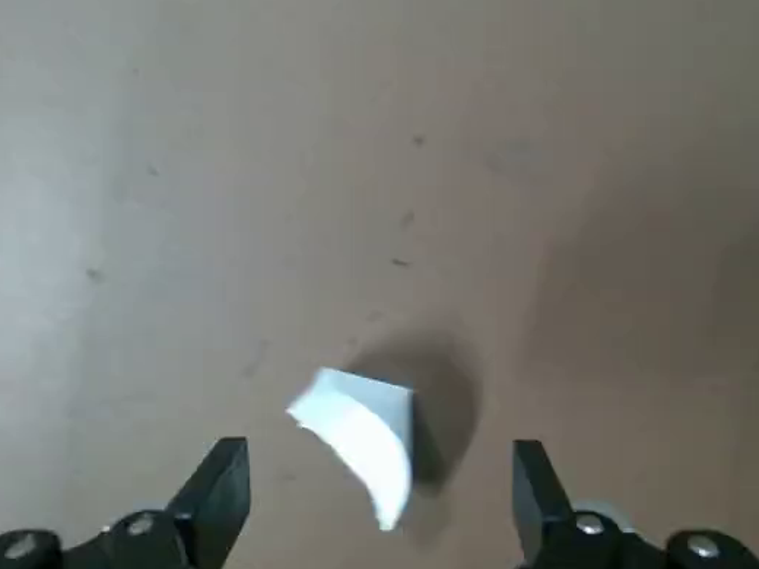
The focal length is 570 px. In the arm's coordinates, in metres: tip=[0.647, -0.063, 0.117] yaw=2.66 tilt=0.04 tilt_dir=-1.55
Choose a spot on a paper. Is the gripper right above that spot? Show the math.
Paper: pixel (362, 439)
Where the gripper would land: (401, 356)
Offset right in the picture: about -0.015 m
Offset up in the picture: about -0.029 m
Picture right, in the arm's axes = (cos(yaw), sin(yaw)) = (cos(2.66), sin(2.66)) = (-0.886, 0.463)
Picture up, in the arm's axes = (-sin(yaw), cos(yaw)) = (-0.463, -0.886)
Move = offset right * picture right + offset up * picture up = -0.015 * (-0.886, 0.463) + (-0.029) * (-0.463, -0.886) = (0.027, 0.019) m
Target = tip + move = (0.647, -0.063) + (0.027, 0.019) = (0.674, -0.044) m
Length of the move = sqrt(0.027^2 + 0.019^2) = 0.033 m
Lined up (within 0.02 m)? 0.033 >= 0.02, so no
